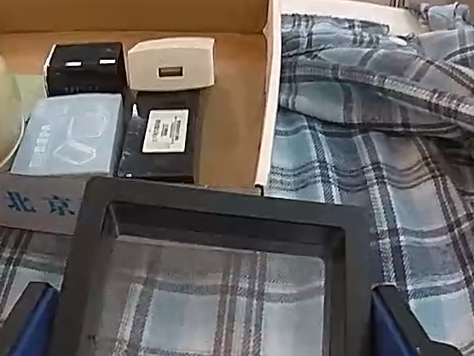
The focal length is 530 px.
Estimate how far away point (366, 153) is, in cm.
25.6
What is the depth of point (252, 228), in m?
0.121
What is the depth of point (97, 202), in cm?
11.9
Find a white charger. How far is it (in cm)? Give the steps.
Location: (158, 63)
Edge pixels: (126, 65), (213, 63)
Apparent size = √((213 − 126)² + (65 − 63)²) = 87 px
Physical size ≈ 4.5 cm
Distance from the camera = focal length × physical size / apparent size = 530 × 4.5 / 87 = 27.4 cm
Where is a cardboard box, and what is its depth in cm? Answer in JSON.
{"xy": [26, 17], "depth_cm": 35.4}
